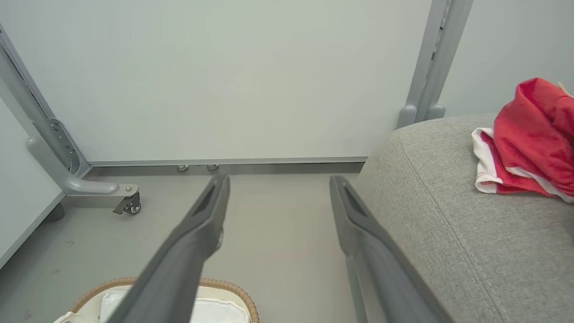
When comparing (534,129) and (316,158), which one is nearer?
(534,129)

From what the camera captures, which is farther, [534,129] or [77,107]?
[77,107]

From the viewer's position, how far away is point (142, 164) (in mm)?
751

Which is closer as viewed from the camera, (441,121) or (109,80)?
(441,121)

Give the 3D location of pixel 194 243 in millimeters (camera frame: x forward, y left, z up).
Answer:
(74, 28, -25)

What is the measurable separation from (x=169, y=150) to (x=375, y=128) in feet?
1.897

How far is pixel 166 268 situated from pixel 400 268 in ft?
0.203

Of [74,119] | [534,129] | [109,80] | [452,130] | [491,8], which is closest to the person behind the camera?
[534,129]

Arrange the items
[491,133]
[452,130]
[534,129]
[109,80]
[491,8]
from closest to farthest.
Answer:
1. [534,129]
2. [491,133]
3. [452,130]
4. [491,8]
5. [109,80]

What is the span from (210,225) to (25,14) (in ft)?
2.497

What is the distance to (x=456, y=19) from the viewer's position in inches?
20.33

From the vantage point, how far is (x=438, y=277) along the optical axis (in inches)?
9.11

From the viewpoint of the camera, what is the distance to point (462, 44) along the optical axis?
0.543 metres

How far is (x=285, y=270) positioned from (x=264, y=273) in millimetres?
46

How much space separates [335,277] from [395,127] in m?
0.400

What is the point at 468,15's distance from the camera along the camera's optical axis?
510mm

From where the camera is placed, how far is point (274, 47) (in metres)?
0.545

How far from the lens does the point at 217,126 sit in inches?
26.28

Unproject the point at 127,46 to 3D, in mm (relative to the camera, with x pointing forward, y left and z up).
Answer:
(537, 359, 260)

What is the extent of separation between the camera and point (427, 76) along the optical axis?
59.2 centimetres

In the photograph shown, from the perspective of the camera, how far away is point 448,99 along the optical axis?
620mm

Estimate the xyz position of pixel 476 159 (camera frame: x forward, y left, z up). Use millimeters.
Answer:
(287, -208, 2)

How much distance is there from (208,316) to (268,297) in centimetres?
13.9
